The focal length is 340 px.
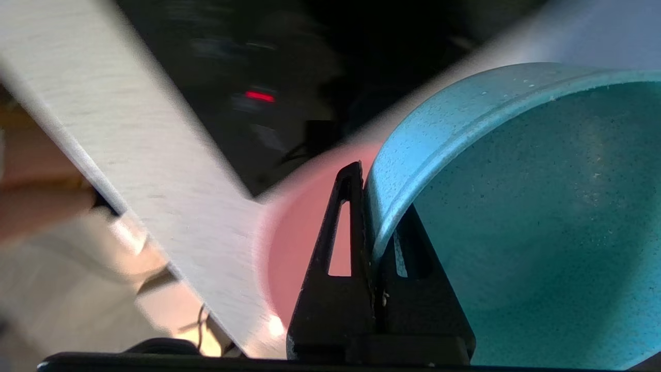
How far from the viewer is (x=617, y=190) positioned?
150 millimetres

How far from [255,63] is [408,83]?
0.124m

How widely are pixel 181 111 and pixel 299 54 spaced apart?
0.385 feet

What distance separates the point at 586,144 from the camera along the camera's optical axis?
14.6cm

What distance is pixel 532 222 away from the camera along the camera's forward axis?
0.170 meters

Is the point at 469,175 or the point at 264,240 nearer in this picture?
the point at 469,175

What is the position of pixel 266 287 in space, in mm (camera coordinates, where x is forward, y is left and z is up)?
(332, 63, -95)

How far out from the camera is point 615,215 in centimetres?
15.5

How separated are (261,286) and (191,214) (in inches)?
3.91

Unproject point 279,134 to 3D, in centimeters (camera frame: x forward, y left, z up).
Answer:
(28.9, 4.4, 4.8)

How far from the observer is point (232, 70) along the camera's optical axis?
0.914 feet

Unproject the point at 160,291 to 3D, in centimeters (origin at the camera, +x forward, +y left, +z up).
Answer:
(103.4, 52.5, -31.2)

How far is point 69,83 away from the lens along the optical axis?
0.297 meters

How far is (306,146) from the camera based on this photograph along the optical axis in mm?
289

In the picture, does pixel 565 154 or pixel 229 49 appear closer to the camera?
pixel 565 154

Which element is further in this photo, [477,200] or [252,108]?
[252,108]

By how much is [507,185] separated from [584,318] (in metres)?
0.073

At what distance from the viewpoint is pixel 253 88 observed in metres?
0.281

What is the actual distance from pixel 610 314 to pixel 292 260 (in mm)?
231

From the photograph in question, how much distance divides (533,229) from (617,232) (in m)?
0.034

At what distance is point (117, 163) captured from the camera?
12.46 inches
